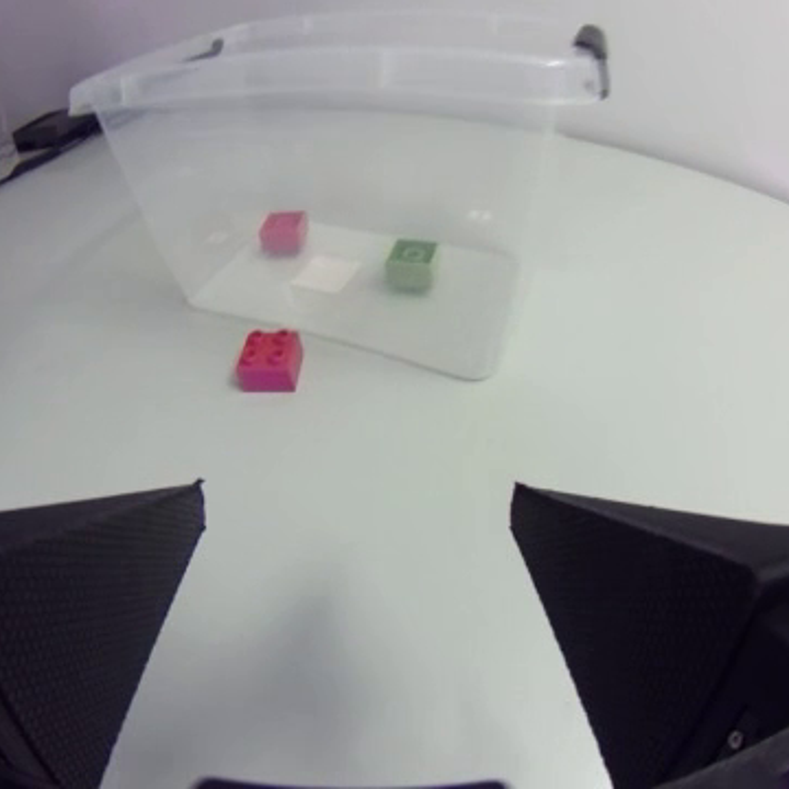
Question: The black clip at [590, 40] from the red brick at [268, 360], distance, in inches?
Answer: 9.3

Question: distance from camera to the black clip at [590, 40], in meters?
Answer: 0.167

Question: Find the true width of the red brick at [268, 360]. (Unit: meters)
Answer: 0.037

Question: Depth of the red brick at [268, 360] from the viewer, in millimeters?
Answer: 279

